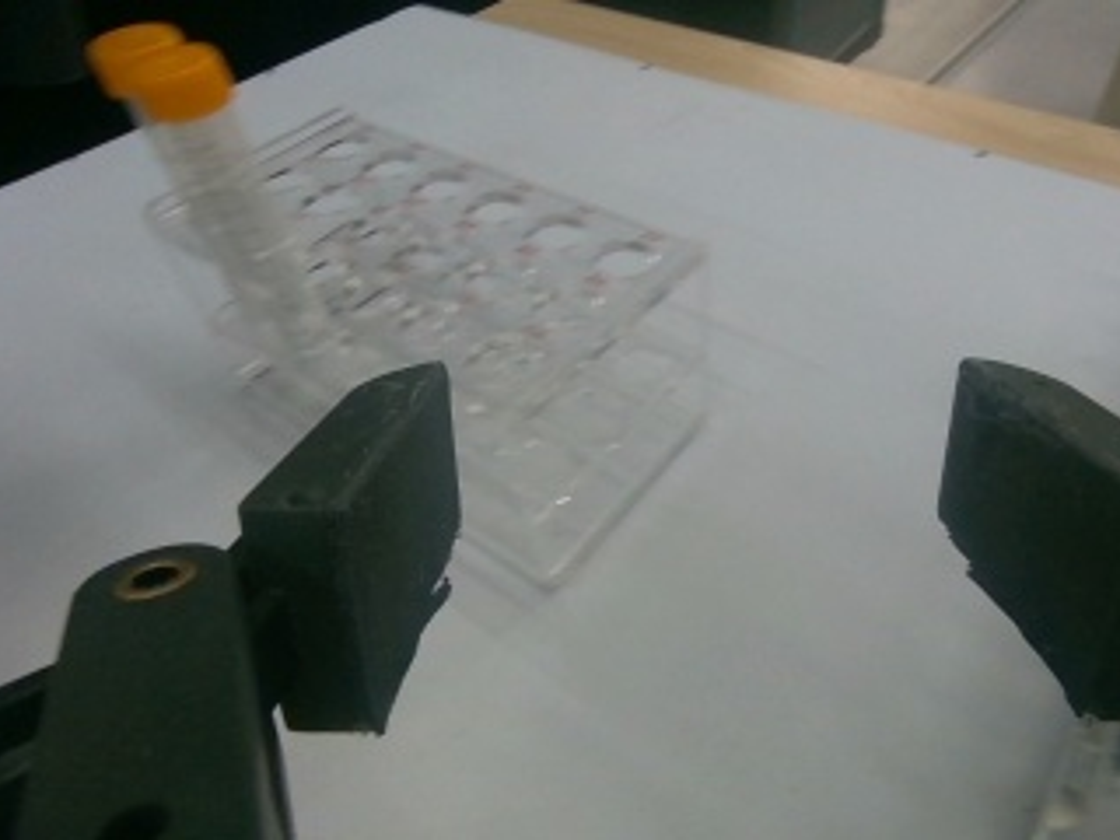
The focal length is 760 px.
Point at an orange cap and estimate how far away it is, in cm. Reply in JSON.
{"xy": [180, 82], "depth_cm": 18.6}
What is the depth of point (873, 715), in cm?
19.0
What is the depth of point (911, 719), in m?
0.189
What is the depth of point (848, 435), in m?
0.252
